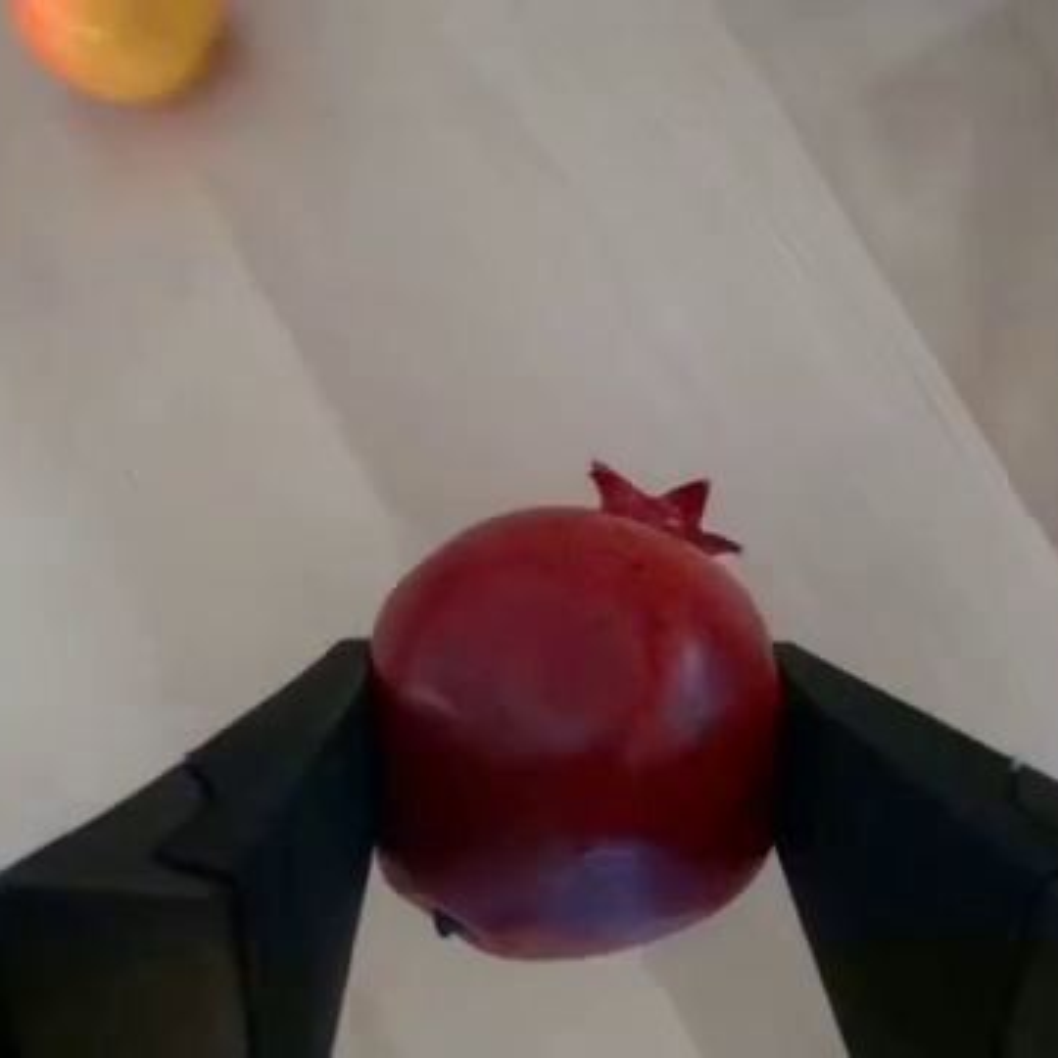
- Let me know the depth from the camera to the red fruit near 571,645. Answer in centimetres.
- 9.1 cm
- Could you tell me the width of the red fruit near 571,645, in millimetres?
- 39 mm
